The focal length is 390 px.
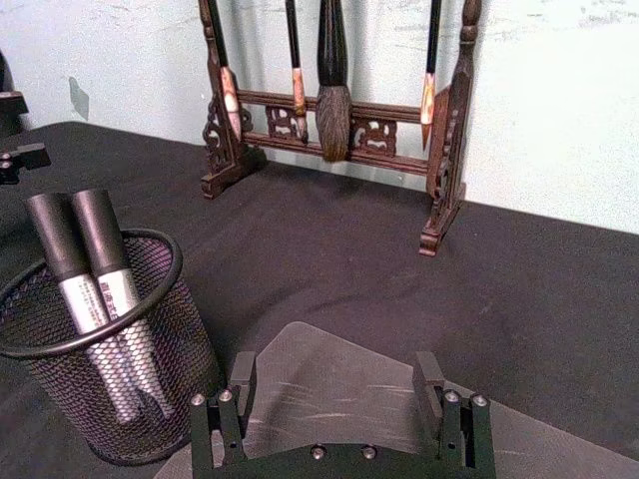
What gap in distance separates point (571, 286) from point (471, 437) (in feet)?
0.695

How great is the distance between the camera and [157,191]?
47.4 cm

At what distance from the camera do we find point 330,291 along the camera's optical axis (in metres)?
0.303

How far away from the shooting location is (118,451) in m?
0.200

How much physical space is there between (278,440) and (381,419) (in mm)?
58

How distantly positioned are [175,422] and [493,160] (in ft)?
1.080

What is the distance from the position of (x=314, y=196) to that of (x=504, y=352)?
250 mm

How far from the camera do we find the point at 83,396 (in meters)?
0.173

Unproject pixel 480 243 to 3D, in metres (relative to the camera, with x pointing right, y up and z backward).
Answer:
(0.140, -0.004, -0.335)

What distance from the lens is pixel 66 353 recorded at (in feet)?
0.501

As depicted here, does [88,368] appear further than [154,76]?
No

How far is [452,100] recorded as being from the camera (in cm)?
29.4

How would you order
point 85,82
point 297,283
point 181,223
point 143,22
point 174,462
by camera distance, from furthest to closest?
point 85,82
point 143,22
point 181,223
point 297,283
point 174,462

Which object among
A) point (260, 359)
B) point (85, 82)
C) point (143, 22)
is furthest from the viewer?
point (85, 82)

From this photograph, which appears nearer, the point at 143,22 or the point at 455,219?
the point at 455,219

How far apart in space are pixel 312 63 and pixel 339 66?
11.3 centimetres

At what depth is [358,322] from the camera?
27.5cm

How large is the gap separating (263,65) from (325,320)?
1.032 feet

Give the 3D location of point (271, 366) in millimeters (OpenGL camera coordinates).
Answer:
(-29, -81, -250)

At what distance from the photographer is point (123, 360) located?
6.74 inches

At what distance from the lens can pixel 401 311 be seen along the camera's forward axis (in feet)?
0.918

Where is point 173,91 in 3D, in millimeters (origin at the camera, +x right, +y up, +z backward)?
(-205, 212, -557)

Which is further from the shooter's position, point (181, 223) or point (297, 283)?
point (181, 223)
